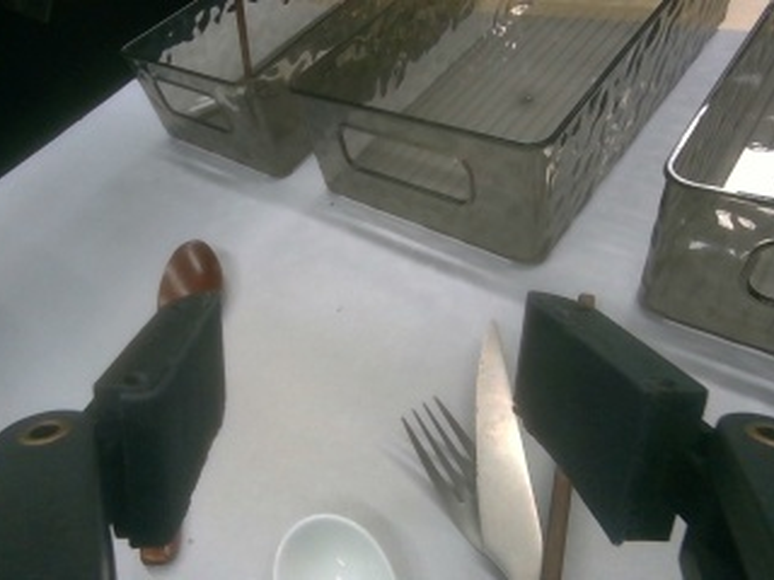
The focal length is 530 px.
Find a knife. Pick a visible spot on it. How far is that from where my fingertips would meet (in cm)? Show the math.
Where the fingertips would meet: pixel (365, 320), depth ≈ 11.2 cm
Knife: pixel (511, 525), depth ≈ 18.8 cm
Ahead = object depth - fingertip depth = 18.8 - 11.2 = 7.6 cm
Right of the fingertips ≈ 5.9 cm
Down from the fingertips ≈ 7.8 cm
Distance = sqrt(ahead^2 + right^2 + down^2) = sqrt(7.6^2 + 5.9^2 + 7.8^2) = 12.4 cm
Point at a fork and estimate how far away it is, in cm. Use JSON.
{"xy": [453, 484], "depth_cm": 21.2}
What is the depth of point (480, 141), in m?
0.22
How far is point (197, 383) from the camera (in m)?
0.08
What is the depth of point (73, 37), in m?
0.59
